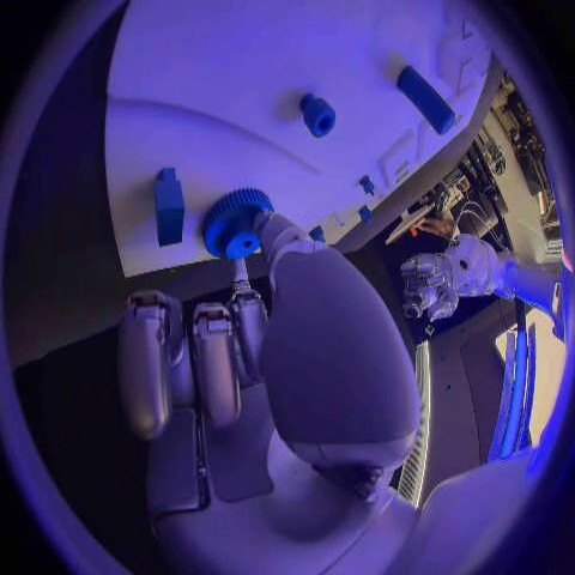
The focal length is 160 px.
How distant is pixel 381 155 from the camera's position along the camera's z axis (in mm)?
138

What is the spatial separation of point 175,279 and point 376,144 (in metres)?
0.232

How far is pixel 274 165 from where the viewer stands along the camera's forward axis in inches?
3.84

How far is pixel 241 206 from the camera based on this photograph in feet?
0.332

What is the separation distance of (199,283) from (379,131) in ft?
0.776

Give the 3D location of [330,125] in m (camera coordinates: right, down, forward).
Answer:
(0.021, -0.059, 0.057)

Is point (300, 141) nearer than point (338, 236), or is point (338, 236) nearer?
point (300, 141)

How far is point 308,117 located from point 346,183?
0.428 feet

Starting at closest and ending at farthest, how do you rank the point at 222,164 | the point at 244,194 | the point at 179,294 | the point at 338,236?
the point at 222,164, the point at 244,194, the point at 179,294, the point at 338,236

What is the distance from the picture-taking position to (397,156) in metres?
0.138

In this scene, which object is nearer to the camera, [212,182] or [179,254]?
[212,182]

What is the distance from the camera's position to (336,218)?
0.232 meters

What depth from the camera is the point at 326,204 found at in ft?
0.602

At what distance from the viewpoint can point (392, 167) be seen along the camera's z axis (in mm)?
157

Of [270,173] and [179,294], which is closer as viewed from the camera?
[270,173]

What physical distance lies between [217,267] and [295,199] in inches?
4.34

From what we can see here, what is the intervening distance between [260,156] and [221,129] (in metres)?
0.031

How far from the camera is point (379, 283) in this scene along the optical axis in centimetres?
181.6

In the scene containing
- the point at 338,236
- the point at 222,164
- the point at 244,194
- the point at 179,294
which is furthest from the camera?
the point at 338,236

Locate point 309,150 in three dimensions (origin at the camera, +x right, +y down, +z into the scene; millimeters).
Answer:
(17, -71, 88)

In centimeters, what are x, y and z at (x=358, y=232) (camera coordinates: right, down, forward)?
(22.1, -12.8, 42.9)

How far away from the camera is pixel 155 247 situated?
9.5cm

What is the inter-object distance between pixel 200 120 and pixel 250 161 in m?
0.039
